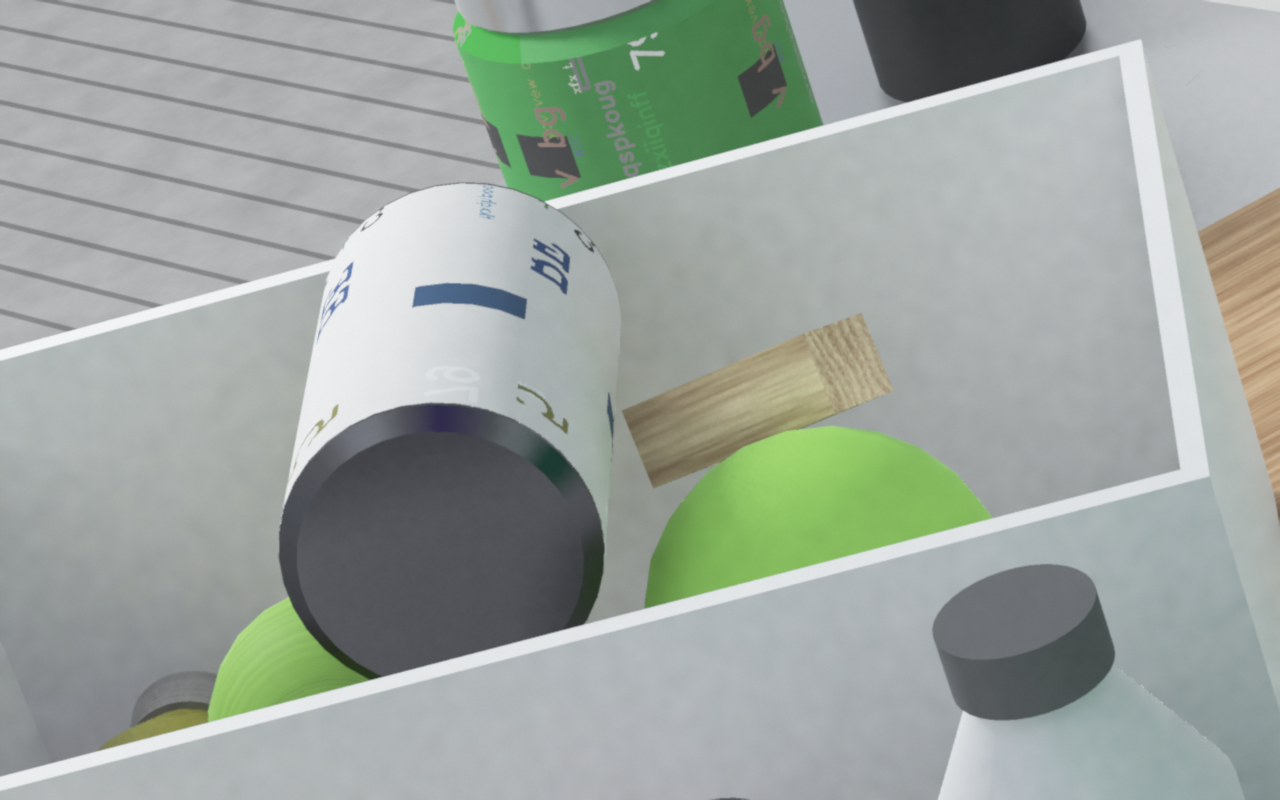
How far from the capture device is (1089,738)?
0.986 m

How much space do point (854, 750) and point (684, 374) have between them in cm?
19.9

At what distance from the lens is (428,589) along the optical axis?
1.132m

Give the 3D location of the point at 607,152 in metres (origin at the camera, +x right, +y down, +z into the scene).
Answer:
(-0.008, -0.062, 1.400)

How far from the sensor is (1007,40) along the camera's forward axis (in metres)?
1.523

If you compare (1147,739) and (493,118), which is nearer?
(1147,739)

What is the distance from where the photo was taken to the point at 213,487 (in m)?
1.294

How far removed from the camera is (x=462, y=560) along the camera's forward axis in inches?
44.43

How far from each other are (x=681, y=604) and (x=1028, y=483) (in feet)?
0.726

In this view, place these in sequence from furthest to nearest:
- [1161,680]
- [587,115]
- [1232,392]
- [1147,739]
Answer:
1. [587,115]
2. [1232,392]
3. [1161,680]
4. [1147,739]

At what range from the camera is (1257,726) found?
3.586 ft

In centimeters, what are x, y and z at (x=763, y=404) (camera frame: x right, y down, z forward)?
(2.6, 0.1, 117.4)

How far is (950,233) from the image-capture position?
4.135 ft

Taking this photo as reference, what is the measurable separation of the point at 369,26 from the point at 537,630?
305.5 centimetres

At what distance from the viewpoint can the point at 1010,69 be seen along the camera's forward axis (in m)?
1.526

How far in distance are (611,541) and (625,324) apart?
2.23 inches

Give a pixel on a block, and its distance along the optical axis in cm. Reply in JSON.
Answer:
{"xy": [757, 399], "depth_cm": 117.5}

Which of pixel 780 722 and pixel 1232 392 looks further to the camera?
pixel 1232 392
